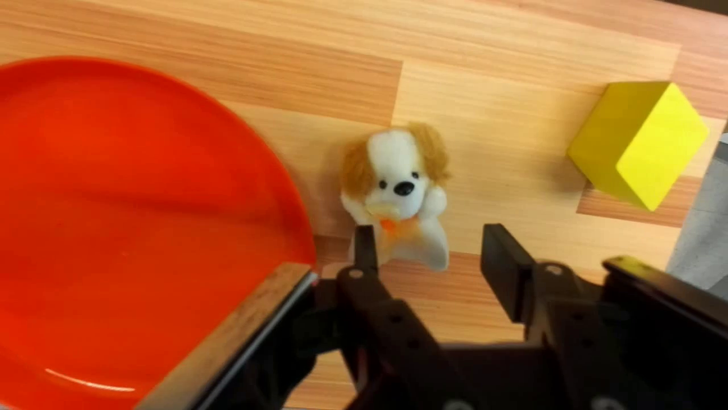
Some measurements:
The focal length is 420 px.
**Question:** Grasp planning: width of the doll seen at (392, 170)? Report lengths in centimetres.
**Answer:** 5.0 centimetres or so.

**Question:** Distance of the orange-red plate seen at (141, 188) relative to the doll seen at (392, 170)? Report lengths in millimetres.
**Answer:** Straight line: 119 millimetres.

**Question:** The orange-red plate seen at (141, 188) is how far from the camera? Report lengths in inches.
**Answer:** 7.8 inches.

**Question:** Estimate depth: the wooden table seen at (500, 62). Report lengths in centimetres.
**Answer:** Roughly 19.9 centimetres.

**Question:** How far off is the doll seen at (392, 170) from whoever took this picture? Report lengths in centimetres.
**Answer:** About 18.5 centimetres.

